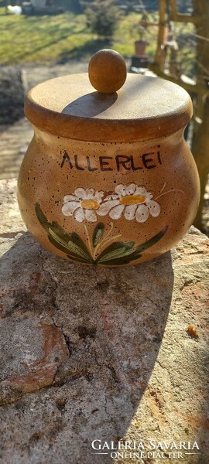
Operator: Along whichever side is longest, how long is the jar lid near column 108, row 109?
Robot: Approx. 11.5 cm
